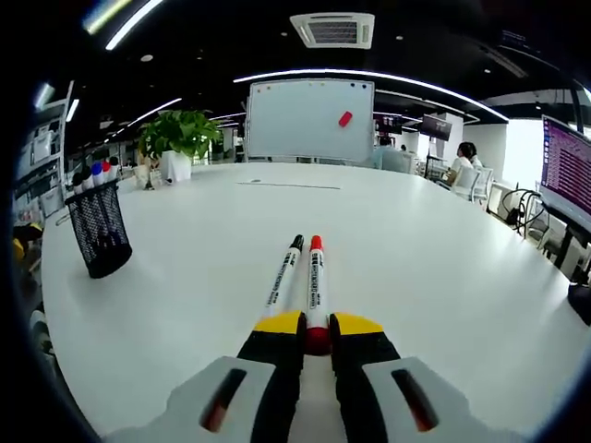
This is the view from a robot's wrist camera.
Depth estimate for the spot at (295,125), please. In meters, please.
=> Somewhere near 1.231 m.
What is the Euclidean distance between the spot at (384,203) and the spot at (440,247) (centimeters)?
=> Roughly 19.1 cm.
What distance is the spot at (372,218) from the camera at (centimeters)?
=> 30.9 cm.
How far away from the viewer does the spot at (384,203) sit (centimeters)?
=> Depth: 39.1 cm.
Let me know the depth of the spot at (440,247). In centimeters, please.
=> Maybe 21.6 cm.
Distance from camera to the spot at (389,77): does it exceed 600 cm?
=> No.
